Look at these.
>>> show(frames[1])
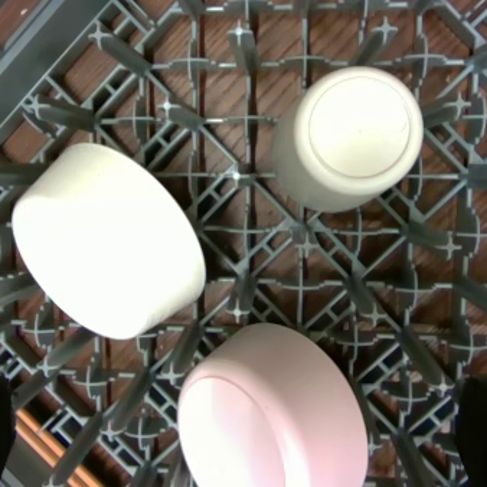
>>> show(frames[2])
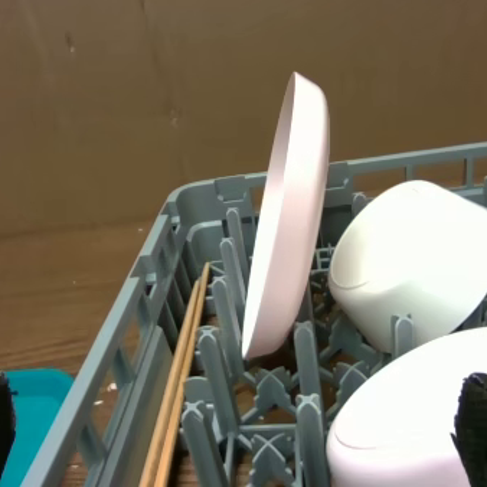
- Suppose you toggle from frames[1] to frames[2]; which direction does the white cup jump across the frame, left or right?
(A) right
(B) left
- A
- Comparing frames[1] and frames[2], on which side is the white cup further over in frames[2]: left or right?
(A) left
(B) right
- B
